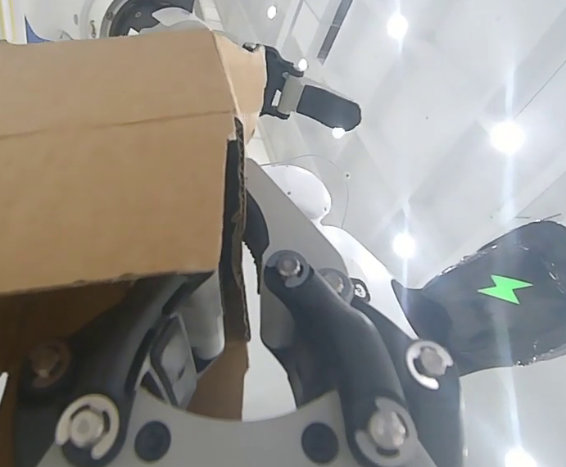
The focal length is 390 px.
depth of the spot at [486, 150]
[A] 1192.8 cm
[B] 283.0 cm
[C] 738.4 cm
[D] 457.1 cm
[D]
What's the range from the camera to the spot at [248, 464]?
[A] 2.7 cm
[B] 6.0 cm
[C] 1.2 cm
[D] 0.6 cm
[B]
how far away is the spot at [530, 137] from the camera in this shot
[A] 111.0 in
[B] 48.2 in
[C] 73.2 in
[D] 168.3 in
[D]
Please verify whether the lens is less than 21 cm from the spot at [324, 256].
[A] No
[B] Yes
[B]
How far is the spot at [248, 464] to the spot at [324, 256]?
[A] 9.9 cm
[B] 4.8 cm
[B]
